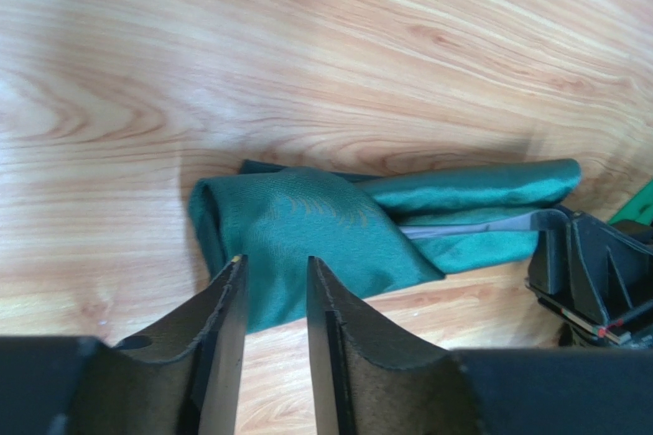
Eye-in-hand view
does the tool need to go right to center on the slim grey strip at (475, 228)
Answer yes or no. Yes.
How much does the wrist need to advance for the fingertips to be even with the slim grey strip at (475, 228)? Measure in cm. 7.3 cm.
